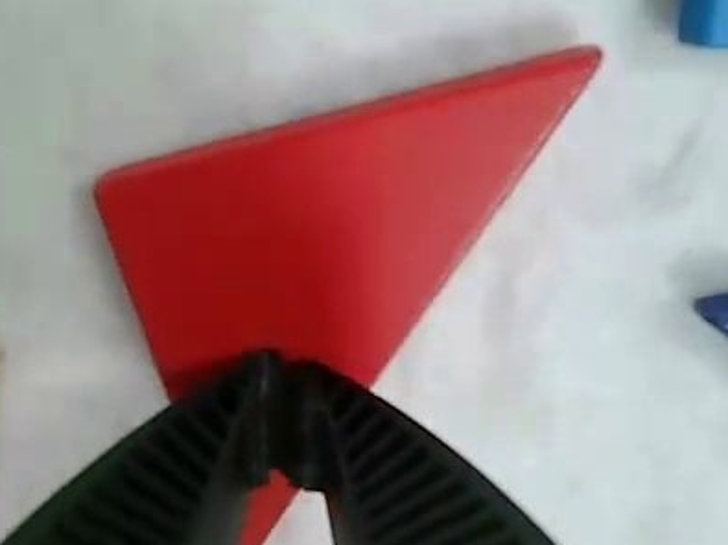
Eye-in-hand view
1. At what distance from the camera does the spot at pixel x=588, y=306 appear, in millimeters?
141 millimeters
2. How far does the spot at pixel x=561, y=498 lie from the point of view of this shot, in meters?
0.152 meters
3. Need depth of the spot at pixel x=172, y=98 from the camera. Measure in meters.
0.130 meters
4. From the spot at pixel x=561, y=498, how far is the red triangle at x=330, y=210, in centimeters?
6.7 centimeters
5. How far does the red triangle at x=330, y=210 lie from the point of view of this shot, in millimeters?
134 millimeters
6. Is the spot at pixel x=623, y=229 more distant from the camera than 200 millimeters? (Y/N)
N
